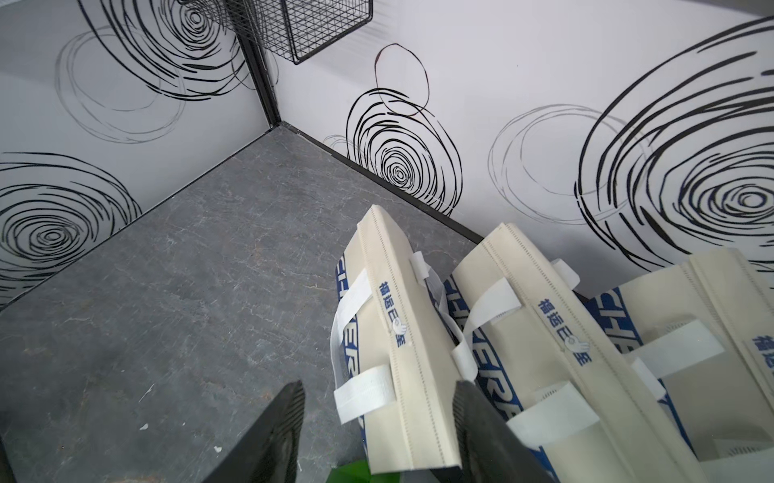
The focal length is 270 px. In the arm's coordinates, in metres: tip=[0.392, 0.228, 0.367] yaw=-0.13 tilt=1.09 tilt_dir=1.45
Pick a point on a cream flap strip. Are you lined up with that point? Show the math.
Cream flap strip: pixel (562, 415)
Spot straight below the gripper: (384, 423)
Offset right in the picture ≈ 0.133 m
Offset up in the picture ≈ 0.005 m
Picture right, in the arm's axes = (cos(yaw), sin(yaw)) = (cos(-0.13), sin(-0.13)) = (0.992, -0.130)
Picture up, in the arm's axes = (-sin(yaw), cos(yaw)) = (0.130, 0.992)
Move = offset right * picture right + offset up * picture up = 0.133 * (0.992, -0.130) + 0.005 * (0.130, 0.992) = (0.133, -0.012) m
Target = tip + move = (0.392, 0.228) + (0.133, -0.012) = (0.525, 0.216) m
Length of the move = sqrt(0.133^2 + (-0.012)^2) = 0.134 m
Lined up (within 0.02 m)? 0.134 >= 0.02, so no
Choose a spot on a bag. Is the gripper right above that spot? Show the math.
Bag: pixel (689, 317)
Spot straight below the gripper: (384, 423)
Offset right in the picture ≈ 0.271 m
Offset up in the picture ≈ 0.076 m
Picture right, in the arm's axes = (cos(yaw), sin(yaw)) = (cos(-0.13), sin(-0.13)) = (0.992, -0.130)
Picture up, in the arm's axes = (-sin(yaw), cos(yaw)) = (0.130, 0.992)
Move = offset right * picture right + offset up * picture up = 0.271 * (0.992, -0.130) + 0.076 * (0.130, 0.992) = (0.279, 0.040) m
Target = tip + move = (0.392, 0.228) + (0.279, 0.040) = (0.671, 0.268) m
Length of the move = sqrt(0.279^2 + 0.040^2) = 0.282 m
Lined up (within 0.02 m)? 0.282 >= 0.02, so no
